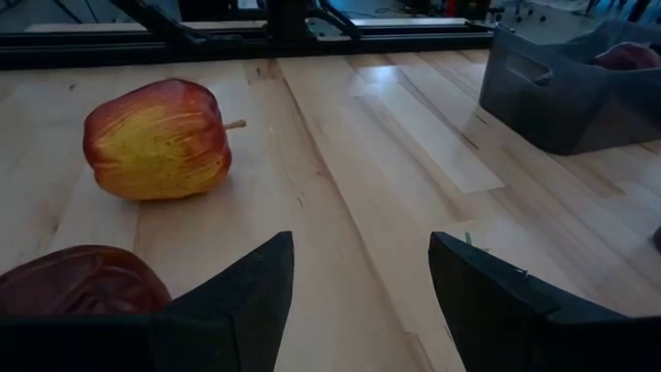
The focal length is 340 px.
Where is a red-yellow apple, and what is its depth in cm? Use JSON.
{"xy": [156, 140], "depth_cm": 19.3}
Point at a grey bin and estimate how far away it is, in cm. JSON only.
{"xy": [573, 88], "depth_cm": 27.2}
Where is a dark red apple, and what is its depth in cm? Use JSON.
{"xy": [84, 279], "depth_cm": 10.7}
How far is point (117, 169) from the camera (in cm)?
20.1
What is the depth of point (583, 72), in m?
0.263
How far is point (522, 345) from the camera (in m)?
0.063
